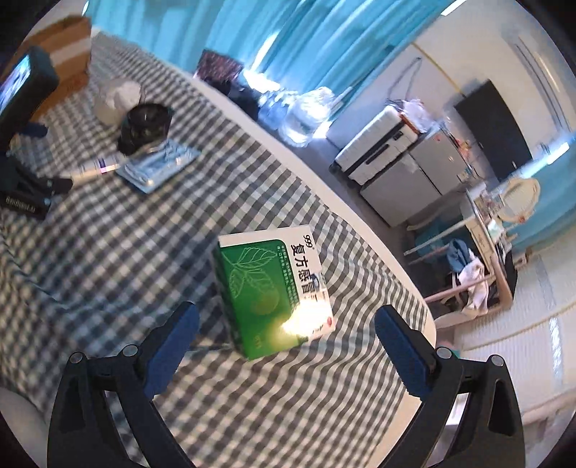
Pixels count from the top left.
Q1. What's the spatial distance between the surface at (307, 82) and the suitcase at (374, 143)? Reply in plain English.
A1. It's about 87.2 cm.

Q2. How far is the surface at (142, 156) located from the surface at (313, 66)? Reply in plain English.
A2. The distance is about 183.8 cm.

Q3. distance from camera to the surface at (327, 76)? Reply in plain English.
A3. The camera is 140.3 cm from the surface at (327, 76).

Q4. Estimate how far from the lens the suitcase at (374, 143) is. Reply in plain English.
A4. That's 123.5 cm.

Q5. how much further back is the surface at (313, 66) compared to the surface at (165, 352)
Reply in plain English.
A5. Around 132.9 cm, I think.

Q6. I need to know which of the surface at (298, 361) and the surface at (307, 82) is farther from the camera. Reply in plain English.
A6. I think the surface at (307, 82).

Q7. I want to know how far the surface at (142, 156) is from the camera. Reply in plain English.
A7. Maybe 20.3 cm.

